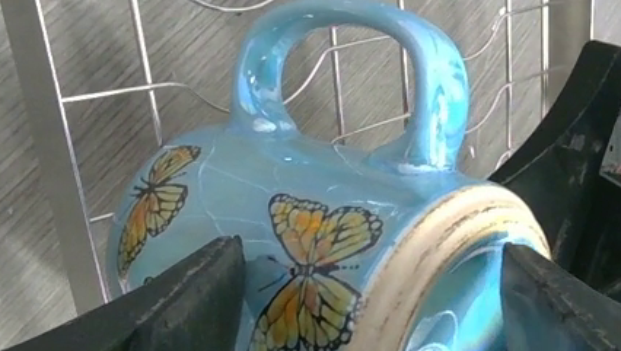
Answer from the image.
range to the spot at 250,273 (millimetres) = 149
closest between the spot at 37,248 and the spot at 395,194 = spot at 395,194
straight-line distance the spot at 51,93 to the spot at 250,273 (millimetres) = 130
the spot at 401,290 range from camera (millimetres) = 126
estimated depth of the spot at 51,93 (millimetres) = 238
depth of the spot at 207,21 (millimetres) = 272
